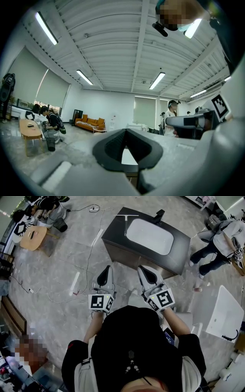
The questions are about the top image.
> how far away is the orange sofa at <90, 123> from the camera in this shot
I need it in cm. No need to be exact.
274 cm or so.
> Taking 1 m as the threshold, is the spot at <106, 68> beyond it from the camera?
Yes
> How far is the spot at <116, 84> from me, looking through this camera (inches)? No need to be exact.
125 in.
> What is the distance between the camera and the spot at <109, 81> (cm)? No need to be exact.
It's about 286 cm away.
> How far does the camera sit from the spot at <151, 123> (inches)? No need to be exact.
Around 121 in.
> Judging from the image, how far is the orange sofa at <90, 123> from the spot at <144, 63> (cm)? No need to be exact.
370 cm
